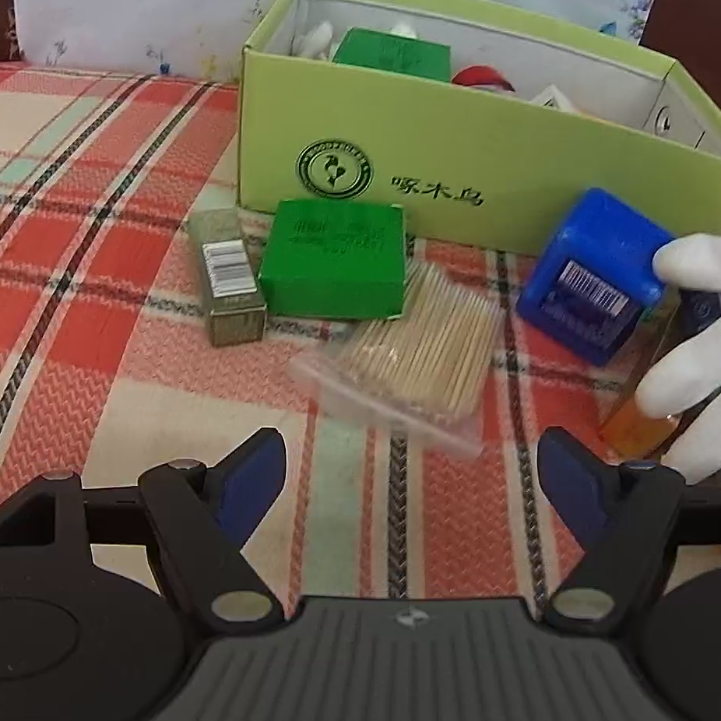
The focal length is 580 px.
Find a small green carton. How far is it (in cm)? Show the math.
Pixel: (334, 259)
Edge pixels: (264, 254), (405, 264)
Span in pixels = sqrt((405 - 264)^2 + (264 - 254)^2) = 141 px
Physical span ≈ 5.9 cm
Distance from the camera = focal length * physical span / span in pixels = 580 * 5.9 / 141 = 24.3 cm
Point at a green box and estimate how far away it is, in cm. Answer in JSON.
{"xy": [481, 168], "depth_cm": 26.8}
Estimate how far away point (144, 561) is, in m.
0.151
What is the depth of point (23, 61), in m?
0.365
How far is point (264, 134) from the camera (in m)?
0.252
